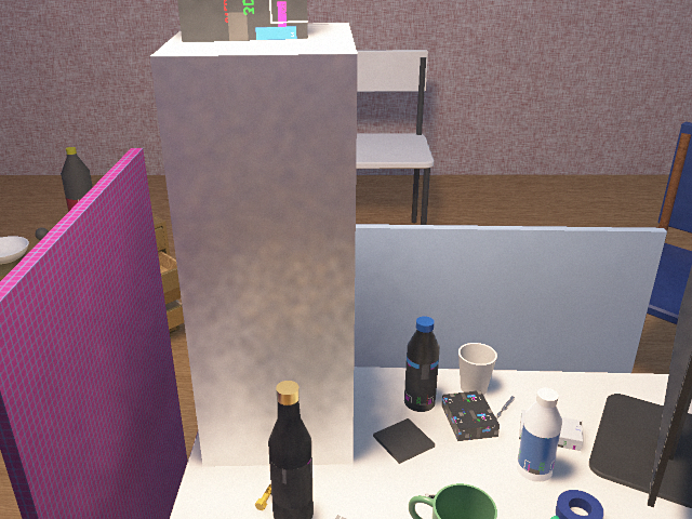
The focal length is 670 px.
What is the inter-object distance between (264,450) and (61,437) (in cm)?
33.2

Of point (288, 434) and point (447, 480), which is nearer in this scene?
point (288, 434)

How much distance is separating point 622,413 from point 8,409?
0.966 meters

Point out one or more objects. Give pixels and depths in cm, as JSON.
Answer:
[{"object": "box", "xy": [469, 415], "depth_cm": 113.1}, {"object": "bottle", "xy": [422, 367], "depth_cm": 113.5}, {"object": "cup", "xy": [474, 372], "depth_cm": 118.6}]

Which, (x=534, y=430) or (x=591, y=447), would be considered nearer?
(x=534, y=430)

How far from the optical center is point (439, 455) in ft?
3.564

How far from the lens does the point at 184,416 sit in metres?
2.095

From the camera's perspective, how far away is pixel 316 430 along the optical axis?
40.63 inches

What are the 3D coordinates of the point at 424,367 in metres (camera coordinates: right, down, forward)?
(0.132, 0.182, 1.134)

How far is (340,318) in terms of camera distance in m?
0.938

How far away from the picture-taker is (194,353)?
0.956 metres

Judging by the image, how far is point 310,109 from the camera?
798 mm

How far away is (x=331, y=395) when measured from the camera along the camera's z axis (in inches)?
39.39

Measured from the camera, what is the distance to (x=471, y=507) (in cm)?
94.4

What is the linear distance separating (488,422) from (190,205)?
614mm

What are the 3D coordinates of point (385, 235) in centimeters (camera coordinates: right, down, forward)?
(8.7, -5.4, 148.9)

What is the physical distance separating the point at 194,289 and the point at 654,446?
2.556 ft
